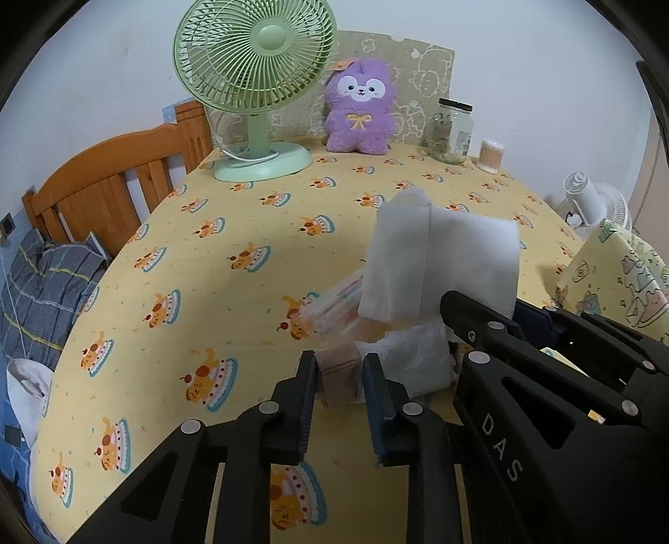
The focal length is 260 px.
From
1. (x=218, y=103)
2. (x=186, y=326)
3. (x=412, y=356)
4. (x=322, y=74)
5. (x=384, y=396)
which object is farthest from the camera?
(x=322, y=74)

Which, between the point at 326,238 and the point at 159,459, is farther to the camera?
the point at 326,238

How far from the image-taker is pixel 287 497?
0.09 metres

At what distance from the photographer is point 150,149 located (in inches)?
16.94

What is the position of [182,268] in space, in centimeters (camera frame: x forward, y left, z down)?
(20.3, 14.0, -2.1)

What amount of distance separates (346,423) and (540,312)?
0.370 ft

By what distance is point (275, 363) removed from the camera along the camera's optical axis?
14.7cm

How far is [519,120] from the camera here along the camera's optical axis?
1.447 ft

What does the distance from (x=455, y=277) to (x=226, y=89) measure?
0.31 meters

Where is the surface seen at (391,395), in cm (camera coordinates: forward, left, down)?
(8.2, -1.9, 3.5)

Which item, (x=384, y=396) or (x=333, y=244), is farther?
(x=333, y=244)

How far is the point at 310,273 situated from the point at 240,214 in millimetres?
132

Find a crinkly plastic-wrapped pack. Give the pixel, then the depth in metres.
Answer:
(339,370), 0.110 metres

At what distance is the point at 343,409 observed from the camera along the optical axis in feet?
0.42

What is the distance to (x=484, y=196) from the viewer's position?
1.128 ft

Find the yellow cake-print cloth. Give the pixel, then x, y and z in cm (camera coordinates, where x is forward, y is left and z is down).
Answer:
(217, 234), at (23.9, 12.3, -5.9)

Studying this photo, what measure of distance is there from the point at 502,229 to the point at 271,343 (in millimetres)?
148

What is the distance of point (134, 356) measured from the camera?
0.456ft

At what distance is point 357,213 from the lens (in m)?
0.27
